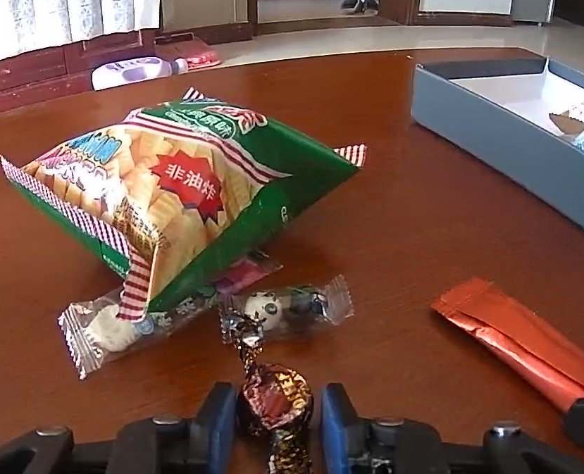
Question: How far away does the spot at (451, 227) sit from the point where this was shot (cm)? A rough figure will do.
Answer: Roughly 27 cm

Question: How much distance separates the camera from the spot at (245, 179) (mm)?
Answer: Roughly 208 mm

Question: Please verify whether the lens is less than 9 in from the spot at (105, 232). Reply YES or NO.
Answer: YES

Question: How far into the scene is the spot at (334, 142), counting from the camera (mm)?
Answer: Roughly 342 mm

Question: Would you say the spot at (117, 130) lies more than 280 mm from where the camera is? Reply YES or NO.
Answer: NO

